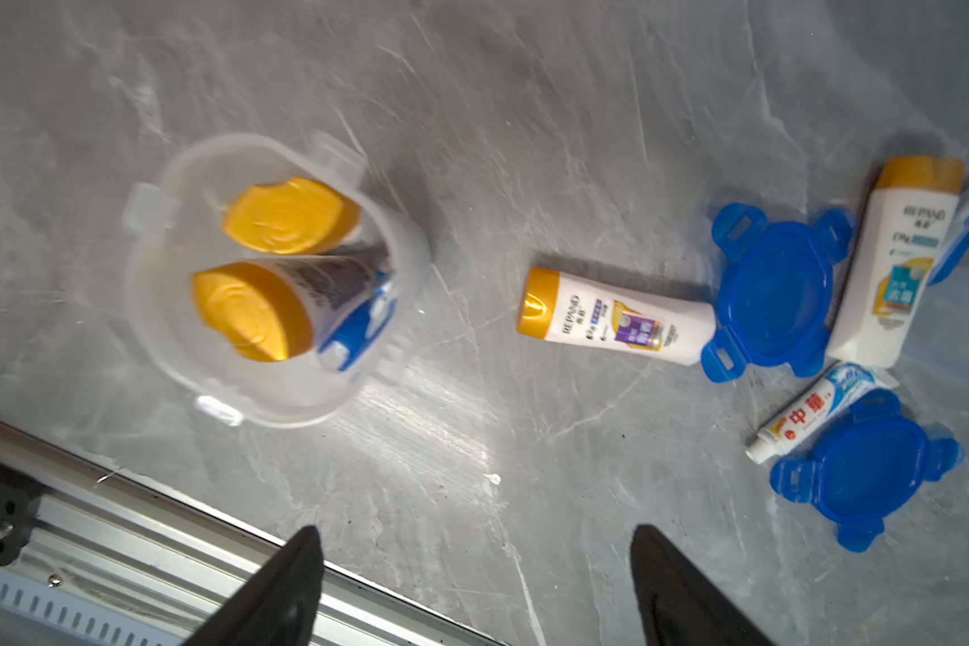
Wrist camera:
gripper advance to level with the white bottle at <915, 195> (centimeters) = 17.4
Camera frame vertical offset sign from the tool axis for the white bottle at <915, 195> = up
the toothpaste tube at <847, 379> left or right of hand = right
the gold cap at <539, 301> vs the blue lid at <776, 290> nearest fingers = gold cap
forward gap from the gripper tips along the gripper's axis to the toothpaste tube at <847, 379> (centimeters) = 16.1
